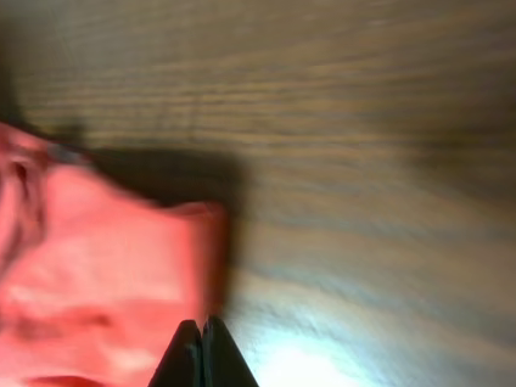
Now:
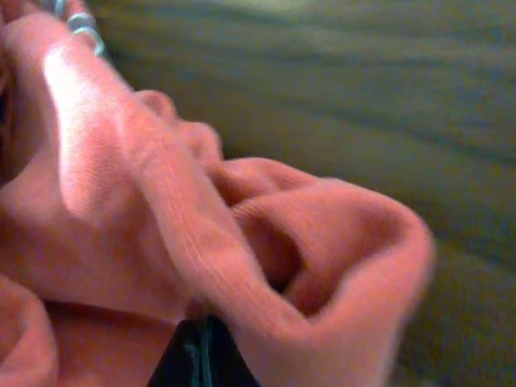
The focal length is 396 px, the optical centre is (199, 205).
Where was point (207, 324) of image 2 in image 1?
on the gripper
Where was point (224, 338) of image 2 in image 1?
on the gripper
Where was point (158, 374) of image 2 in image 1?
on the gripper
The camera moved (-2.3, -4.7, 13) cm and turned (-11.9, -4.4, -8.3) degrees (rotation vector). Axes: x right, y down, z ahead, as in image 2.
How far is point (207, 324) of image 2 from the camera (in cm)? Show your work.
Match in image 1: it moves with the camera, so can't triangulate
Estimated depth ≈ 8.9 cm
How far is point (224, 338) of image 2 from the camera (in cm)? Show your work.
Match in image 1: it moves with the camera, so can't triangulate
Estimated depth ≈ 8.1 cm
